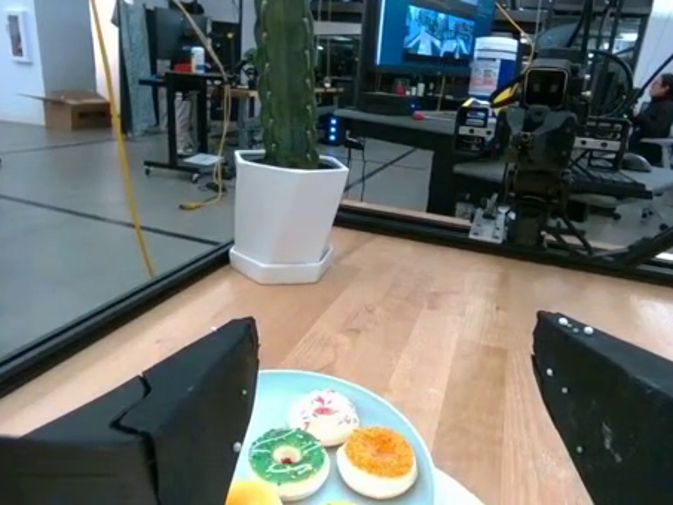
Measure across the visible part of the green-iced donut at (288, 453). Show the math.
Real span ≈ 4.6 cm
Edge pixels: (249, 462), (324, 448)
Span in the image = √((324 − 249)² + (462 − 448)²) = 76 px
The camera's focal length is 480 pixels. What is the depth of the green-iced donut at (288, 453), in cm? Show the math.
Depth = focal length × real span ÷ span in the image = 480 × 4.6 ÷ 76 = 29.1 cm
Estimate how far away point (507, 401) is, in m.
0.39
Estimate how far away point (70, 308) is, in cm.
207.5
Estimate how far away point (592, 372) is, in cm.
8.3
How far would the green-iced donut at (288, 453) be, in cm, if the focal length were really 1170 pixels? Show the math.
Depth = focal length × real span ÷ span in the image = 1170 × 4.6 ÷ 76 = 70.8 cm
